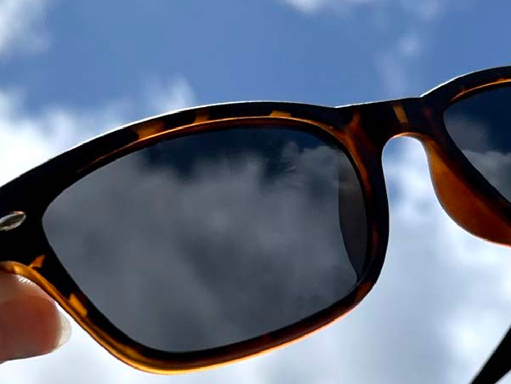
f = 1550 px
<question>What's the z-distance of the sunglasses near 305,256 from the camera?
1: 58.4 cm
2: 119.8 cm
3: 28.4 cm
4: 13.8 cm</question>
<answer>3: 28.4 cm</answer>
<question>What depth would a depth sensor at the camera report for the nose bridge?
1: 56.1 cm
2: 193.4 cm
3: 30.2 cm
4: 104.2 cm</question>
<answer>3: 30.2 cm</answer>
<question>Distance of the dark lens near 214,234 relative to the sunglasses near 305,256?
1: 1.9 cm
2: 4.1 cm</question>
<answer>1: 1.9 cm</answer>
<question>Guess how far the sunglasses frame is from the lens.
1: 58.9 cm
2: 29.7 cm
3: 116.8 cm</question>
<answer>2: 29.7 cm</answer>
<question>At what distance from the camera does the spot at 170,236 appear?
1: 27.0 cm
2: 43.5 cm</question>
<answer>1: 27.0 cm</answer>
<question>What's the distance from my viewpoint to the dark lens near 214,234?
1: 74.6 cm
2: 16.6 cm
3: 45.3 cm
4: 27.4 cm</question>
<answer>4: 27.4 cm</answer>
